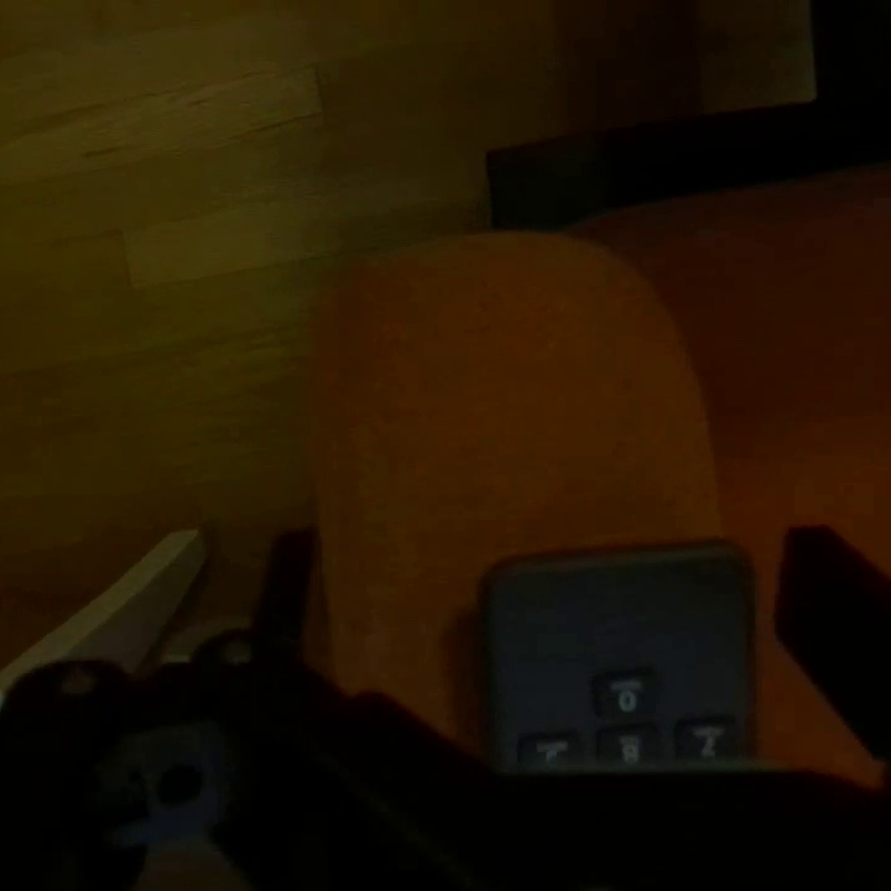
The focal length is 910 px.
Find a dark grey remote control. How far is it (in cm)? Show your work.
Position in the image: (618, 626)
Endpoints: (486, 666), (750, 652)
Apparent size = √((750 - 486)² + (666 - 652)²) = 264 px
Physical size ≈ 4.4 cm
Depth = focal length × physical size / apparent size = 910 × 4.4 / 264 = 15.2 cm
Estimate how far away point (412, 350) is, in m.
0.182
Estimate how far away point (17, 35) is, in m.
0.829
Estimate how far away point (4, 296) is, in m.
0.856
